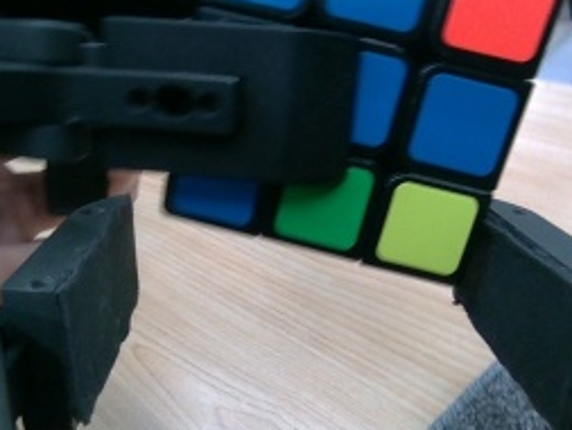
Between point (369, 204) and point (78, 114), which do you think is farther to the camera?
point (369, 204)

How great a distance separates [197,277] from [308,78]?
0.246 metres

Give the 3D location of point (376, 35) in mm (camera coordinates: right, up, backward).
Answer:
(15, 30, -81)

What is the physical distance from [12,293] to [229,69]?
0.050 m

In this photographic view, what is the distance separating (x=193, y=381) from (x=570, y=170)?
0.305 metres

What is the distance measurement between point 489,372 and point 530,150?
256mm

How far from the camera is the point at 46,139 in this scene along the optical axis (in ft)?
0.193

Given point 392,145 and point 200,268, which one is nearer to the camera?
point 392,145

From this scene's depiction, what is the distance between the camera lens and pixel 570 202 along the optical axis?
1.105 ft

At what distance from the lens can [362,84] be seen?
0.082 meters

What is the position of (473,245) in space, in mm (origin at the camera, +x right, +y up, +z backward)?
(36, -6, -97)

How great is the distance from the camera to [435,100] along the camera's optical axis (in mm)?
85

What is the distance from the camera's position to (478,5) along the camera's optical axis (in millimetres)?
79

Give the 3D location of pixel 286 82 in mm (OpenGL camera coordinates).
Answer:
(0, 16, -60)

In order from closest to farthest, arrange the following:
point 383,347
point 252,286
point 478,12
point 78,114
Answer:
point 78,114 → point 478,12 → point 383,347 → point 252,286

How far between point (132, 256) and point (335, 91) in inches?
2.76

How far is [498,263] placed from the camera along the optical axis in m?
0.099

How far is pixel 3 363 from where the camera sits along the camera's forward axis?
66 mm

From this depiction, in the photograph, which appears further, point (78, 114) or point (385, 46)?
point (385, 46)

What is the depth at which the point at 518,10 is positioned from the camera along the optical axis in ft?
0.260

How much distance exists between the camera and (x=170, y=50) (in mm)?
59

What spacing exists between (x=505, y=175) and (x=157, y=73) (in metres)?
0.356

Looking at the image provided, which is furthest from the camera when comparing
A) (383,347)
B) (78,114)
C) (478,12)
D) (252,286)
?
(252,286)
